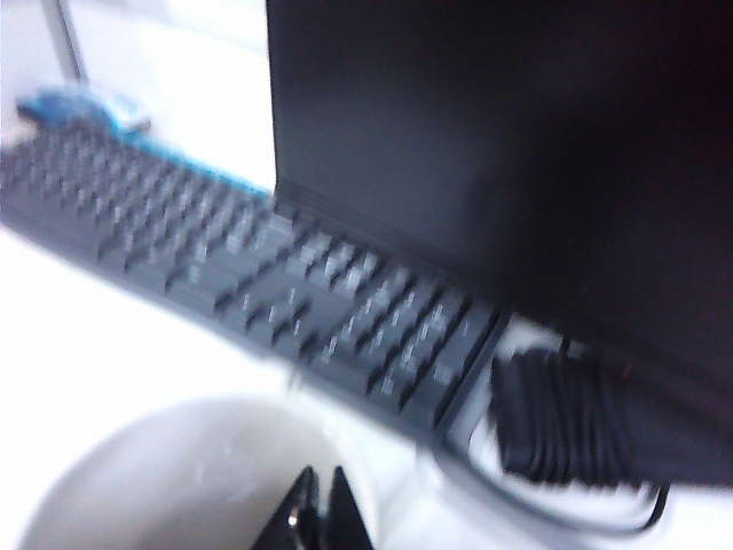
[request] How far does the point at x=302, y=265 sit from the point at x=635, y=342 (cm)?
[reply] approx 20.4 cm
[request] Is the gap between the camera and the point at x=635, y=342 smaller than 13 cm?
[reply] no
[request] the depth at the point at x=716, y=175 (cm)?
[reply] The camera is 16.3 cm from the point at x=716, y=175.
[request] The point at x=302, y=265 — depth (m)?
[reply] 0.343 m from the camera.
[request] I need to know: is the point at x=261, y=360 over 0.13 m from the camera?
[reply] yes
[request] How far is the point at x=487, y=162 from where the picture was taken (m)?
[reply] Close to 0.207 m.
